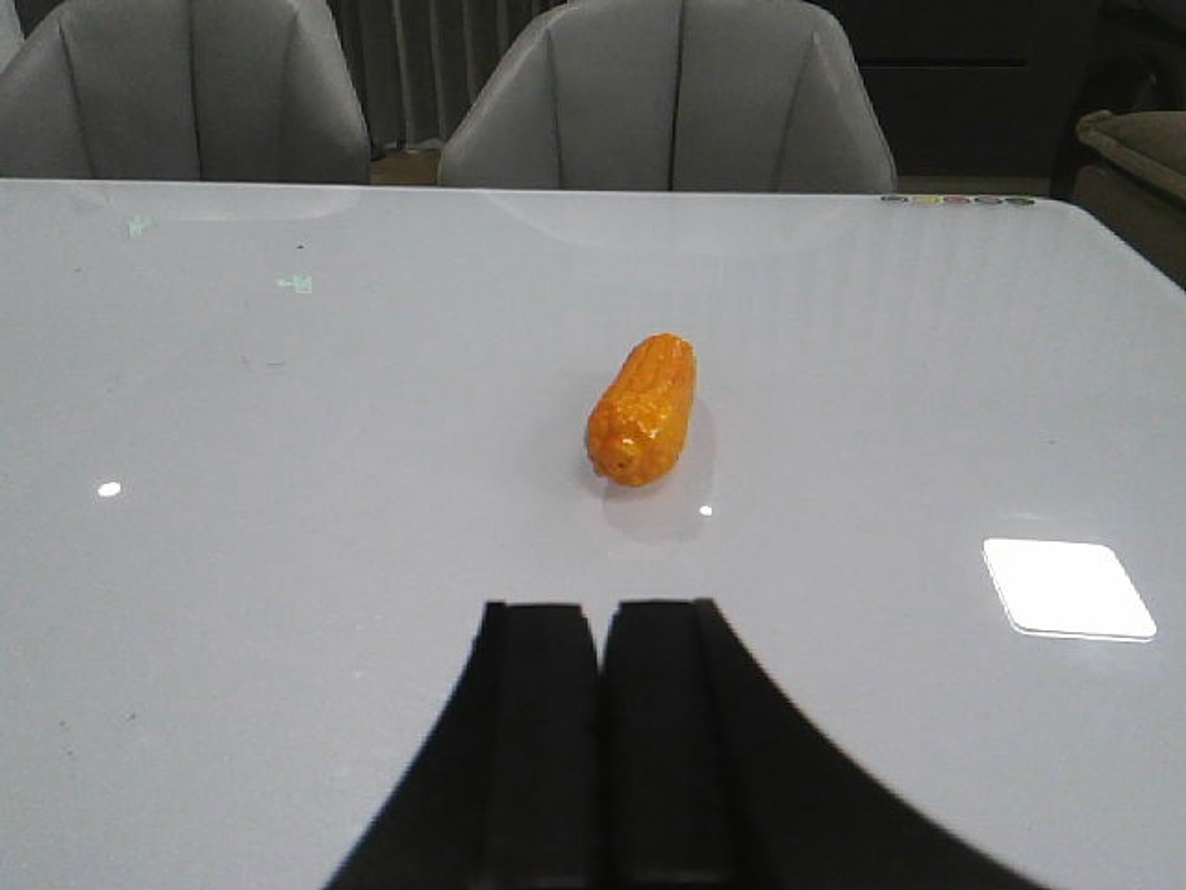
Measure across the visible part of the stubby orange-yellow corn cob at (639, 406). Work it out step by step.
Actual size ~ 4.4 cm
Edges: (607, 390), (688, 430)
Size in the image = sqrt((688 - 607)**2 + (430 - 390)**2) = 90 px
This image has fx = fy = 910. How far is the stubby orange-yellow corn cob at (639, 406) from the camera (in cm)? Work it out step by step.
Distance from the camera = focal length * actual size / size in the image = 910 * 4.4 / 90 = 44.5 cm
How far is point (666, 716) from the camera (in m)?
0.09
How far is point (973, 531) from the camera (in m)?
0.41
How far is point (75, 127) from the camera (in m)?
1.14
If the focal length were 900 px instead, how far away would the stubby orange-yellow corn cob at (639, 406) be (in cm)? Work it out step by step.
Distance from the camera = focal length * actual size / size in the image = 900 * 4.4 / 90 = 44.0 cm
